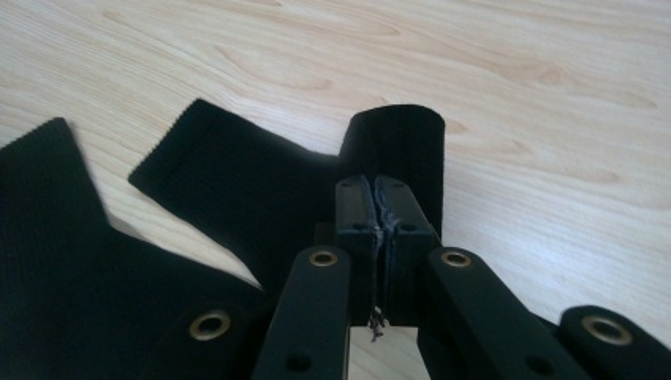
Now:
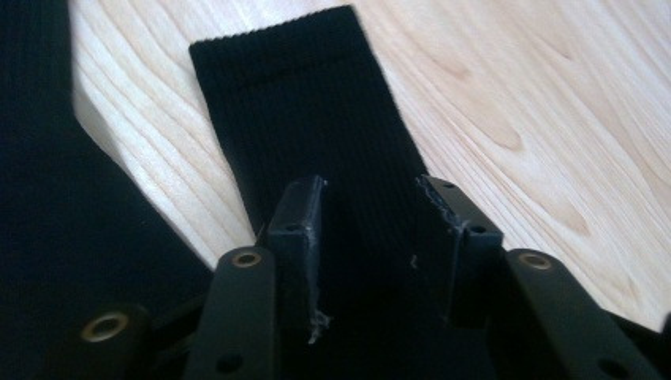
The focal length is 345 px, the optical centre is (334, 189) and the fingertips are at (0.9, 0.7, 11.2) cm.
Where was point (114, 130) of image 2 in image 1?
[132, 226]
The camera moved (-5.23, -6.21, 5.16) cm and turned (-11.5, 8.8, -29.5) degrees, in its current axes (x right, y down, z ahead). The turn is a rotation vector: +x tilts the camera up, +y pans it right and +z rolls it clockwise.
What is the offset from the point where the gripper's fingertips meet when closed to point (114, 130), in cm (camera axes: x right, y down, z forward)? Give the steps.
In image 1: (132, 226)
Lens distortion: small
Without the rotation = (132, 226) rotated by (11.5, -8.8, 29.5) degrees = (76, 25)
Disparity in y = 25 - 130 = -105 px
Pixels from centre = 25 - 189 = -164 px
Depth = (focal length · move down - pixels from centre · move ahead) / disparity = (345 · (-6.21) - (-164) · 5.16) / (-105) = (-2142.45 - (-846.24)) / (-105) = -1296.21 / (-105) = 12.3 cm
Right of the camera = (x - centre x) · depth / focal length = (114 - 334) · 12.3 / 345 = -7.8 cm
Down from the camera = (y - centre y) · depth / focal length = (130 - 189) · 12.3 / 345 = -2.1 cm
From the fingertips = (right, down, depth) - fingertips = (-7.8, -2.1, 12.3) - (0.9, 0.7, 11.2) = (-8.7, -2.8, 1.1) cm
If I closed now, would that point be between the fingertips? no
